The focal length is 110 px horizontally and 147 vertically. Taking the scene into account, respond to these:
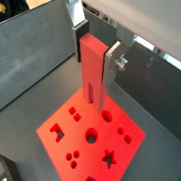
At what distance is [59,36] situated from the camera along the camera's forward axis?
0.52 metres

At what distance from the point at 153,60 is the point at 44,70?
41.9 cm

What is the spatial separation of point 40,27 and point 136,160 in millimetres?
535

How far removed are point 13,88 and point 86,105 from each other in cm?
29.4

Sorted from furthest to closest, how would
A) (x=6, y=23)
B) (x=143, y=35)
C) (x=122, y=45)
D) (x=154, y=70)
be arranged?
(x=6, y=23) > (x=154, y=70) > (x=122, y=45) > (x=143, y=35)

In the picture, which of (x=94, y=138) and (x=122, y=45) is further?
(x=94, y=138)

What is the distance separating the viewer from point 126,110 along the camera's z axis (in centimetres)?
41.0

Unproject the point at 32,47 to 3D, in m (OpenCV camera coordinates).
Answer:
(-0.239, -0.136, 0.464)

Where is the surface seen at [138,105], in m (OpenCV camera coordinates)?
(0.193, 0.042, 0.420)

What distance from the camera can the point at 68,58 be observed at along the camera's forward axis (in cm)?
54.4

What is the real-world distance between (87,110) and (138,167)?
19.8 centimetres

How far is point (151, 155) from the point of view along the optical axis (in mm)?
338

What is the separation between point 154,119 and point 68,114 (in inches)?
12.02

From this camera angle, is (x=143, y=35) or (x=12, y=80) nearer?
(x=143, y=35)

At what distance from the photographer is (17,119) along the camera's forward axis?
0.39 m

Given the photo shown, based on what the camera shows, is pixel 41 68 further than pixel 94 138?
Yes

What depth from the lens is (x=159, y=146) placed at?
1.148 ft

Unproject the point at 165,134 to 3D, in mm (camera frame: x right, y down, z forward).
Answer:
(261, 110, 369)

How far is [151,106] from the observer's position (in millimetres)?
388

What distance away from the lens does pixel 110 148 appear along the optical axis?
300 millimetres

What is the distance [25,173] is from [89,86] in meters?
0.30

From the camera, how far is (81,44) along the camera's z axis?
133mm

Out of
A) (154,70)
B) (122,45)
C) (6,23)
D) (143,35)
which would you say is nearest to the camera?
(143,35)
